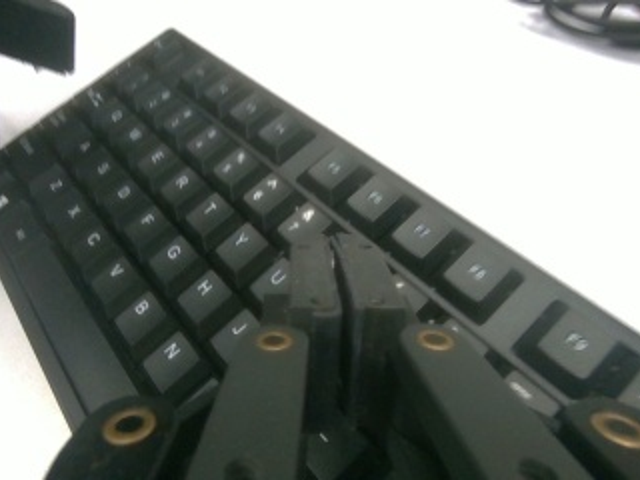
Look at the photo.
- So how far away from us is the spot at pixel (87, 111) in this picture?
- ~19.1 centimetres
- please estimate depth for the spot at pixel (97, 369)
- ~12.8 centimetres
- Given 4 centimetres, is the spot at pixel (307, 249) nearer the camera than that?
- no
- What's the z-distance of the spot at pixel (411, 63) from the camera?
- ~20.5 centimetres
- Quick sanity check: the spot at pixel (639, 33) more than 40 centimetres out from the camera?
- no
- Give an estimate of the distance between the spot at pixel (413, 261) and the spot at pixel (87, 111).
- ~16.1 centimetres
